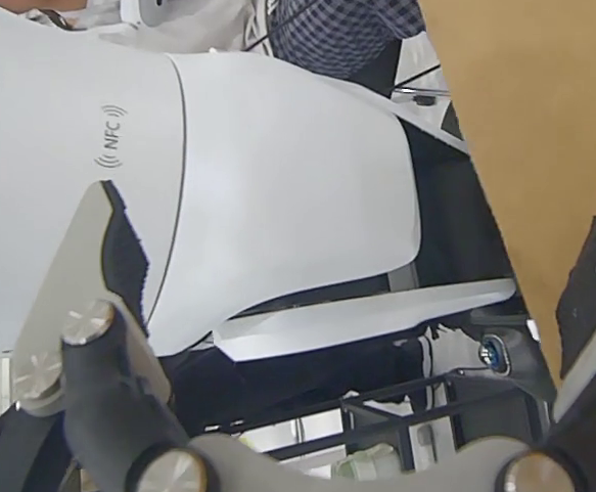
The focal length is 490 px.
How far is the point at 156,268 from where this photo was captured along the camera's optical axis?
0.993 feet

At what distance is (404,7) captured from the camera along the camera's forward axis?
0.654 metres

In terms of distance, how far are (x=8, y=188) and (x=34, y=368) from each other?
0.698 feet

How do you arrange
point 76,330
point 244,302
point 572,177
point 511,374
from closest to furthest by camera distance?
1. point 76,330
2. point 572,177
3. point 244,302
4. point 511,374

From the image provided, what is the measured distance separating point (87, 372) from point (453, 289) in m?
0.468

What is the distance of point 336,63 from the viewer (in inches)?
35.21

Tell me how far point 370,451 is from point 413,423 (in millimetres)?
118

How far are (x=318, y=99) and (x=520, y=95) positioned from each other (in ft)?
0.740

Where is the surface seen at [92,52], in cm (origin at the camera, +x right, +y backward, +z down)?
(-13.1, -31.3, -12.1)

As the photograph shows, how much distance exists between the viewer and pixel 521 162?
0.500 ft

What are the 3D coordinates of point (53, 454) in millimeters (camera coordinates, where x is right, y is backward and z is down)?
(-37, -86, 31)

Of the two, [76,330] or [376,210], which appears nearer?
[76,330]

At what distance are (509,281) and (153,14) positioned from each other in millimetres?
745

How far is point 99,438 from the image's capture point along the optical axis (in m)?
0.074

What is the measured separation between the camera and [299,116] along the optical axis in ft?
1.116

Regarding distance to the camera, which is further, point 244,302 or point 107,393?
point 244,302

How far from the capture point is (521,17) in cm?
13.9

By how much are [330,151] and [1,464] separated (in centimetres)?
28.9

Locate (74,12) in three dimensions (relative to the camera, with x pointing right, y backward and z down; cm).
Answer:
(-40.2, -86.7, -40.9)

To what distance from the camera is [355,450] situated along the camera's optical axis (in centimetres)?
121.6

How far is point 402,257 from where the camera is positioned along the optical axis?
15.12 inches

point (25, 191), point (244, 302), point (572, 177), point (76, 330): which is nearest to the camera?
point (76, 330)

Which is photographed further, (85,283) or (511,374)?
(511,374)
